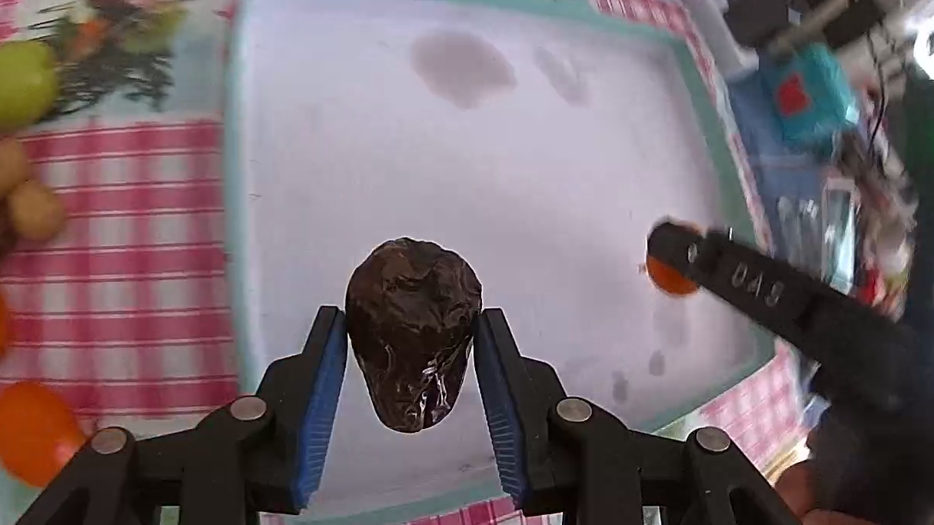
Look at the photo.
1. I need the width of the dark wrinkled avocado at <416, 297>. Answer in cm.
3.1
2. The tangerine at <35, 433> is how far from the dark wrinkled avocado at <416, 297>? Answer in cm.
13.3
3. From the camera's point of view, which is nearer: the white tray at <522, 134> or the tangerine at <35, 433>?
tangerine
